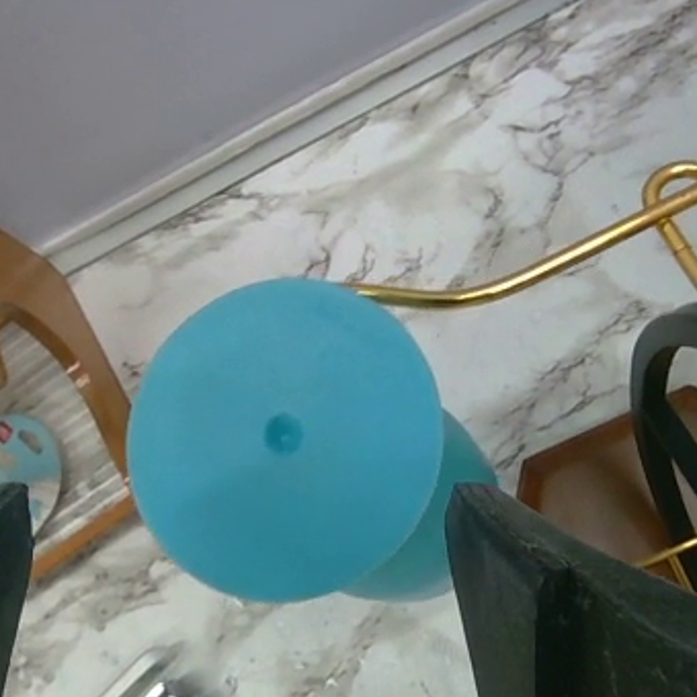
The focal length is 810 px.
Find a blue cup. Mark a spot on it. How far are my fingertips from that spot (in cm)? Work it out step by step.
Where the fingertips would meet: at (239, 498), depth: about 14.9 cm
Blue cup: at (298, 458), depth: about 18.3 cm
Ahead = object depth - fingertip depth = 18.3 - 14.9 = 3.4 cm
Right of the fingertips: about 1.2 cm
Down from the fingertips: about -0.5 cm
Straight-line distance = sqrt(ahead^2 + right^2 + down^2) = sqrt(3.4^2 + 1.2^2 + (-0.5)^2) = 3.6 cm
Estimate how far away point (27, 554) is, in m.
0.146
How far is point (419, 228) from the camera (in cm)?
47.1
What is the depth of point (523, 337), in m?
0.437
